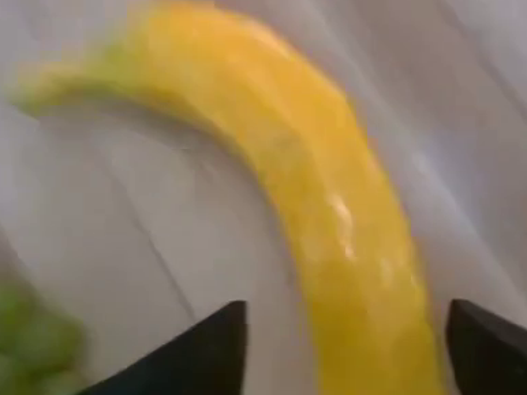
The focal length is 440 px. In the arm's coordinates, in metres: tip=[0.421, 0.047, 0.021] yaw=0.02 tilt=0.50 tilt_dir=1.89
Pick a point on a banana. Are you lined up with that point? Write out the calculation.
Banana: pixel (336, 271)
Spot straight below the gripper: (348, 318)
Offset right in the picture ≈ -0.003 m
Offset up in the picture ≈ 0.012 m
Picture right, in the arm's axes = (cos(yaw), sin(yaw)) = (cos(0.02), sin(0.02)) = (1.000, 0.020)
Picture up, in the arm's axes = (-sin(yaw), cos(yaw)) = (-0.020, 1.000)
Move = offset right × picture right + offset up × picture up = -0.003 × (1.000, 0.020) + 0.012 × (-0.020, 1.000) = (-0.003, 0.012) m
Goal = tip + move = (0.421, 0.047) + (-0.003, 0.012) = (0.418, 0.059) m
Length of the move = √((-0.003)² + 0.012²) = 0.012 m
Lined up (within 0.02 m)? 0.012 < 0.02, so yes
